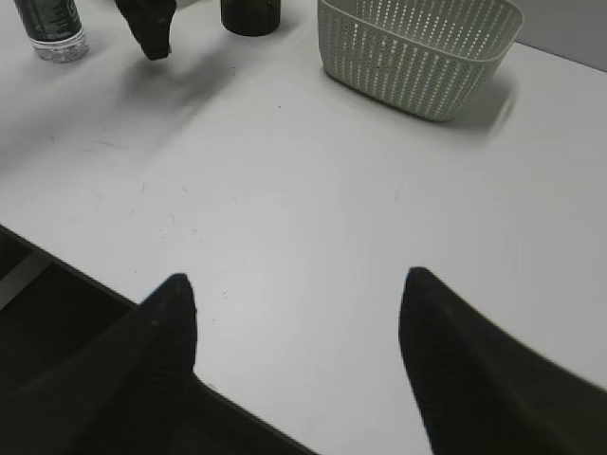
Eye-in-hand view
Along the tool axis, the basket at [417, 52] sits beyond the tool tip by 37.4 centimeters.
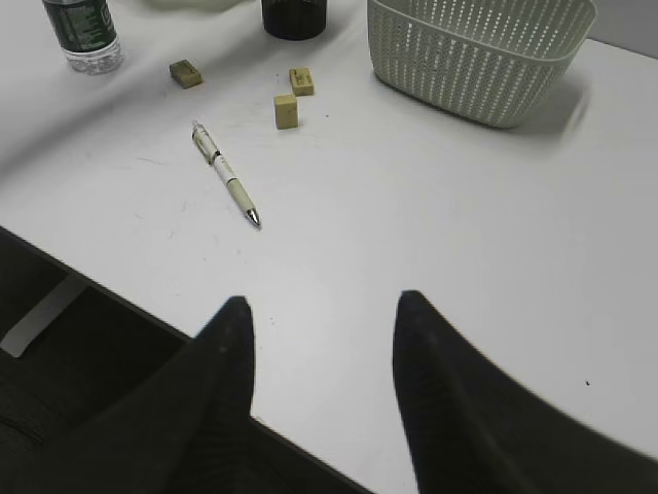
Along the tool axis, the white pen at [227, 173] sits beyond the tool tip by 33.3 centimeters.
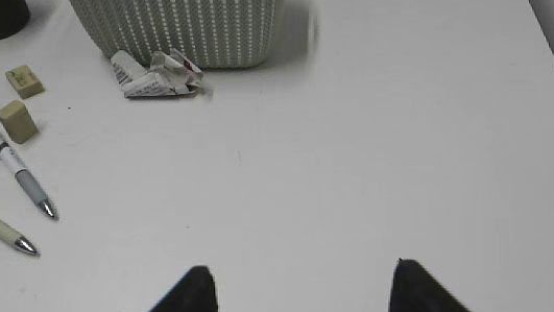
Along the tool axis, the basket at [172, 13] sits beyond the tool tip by 39.2 centimeters.
